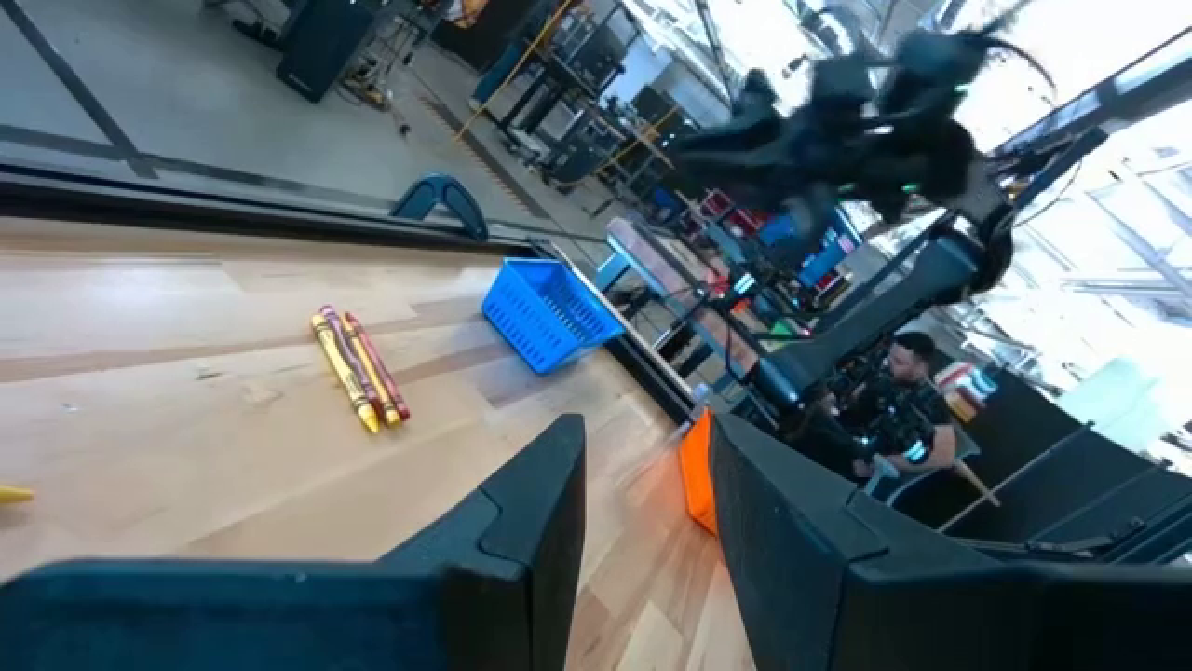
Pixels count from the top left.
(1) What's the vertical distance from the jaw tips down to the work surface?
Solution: The fingertips are 19 centimeters off the work surface.
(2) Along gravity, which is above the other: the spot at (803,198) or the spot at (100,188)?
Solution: Of the spot at (803,198) and the spot at (100,188), the spot at (803,198) is higher.
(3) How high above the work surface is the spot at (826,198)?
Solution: The spot at (826,198) is 28 centimeters above the work surface.
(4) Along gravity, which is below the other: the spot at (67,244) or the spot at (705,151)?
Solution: Of the spot at (67,244) and the spot at (705,151), the spot at (67,244) is lower.
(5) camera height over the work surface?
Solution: The camera is 23 centimeters above the work surface.
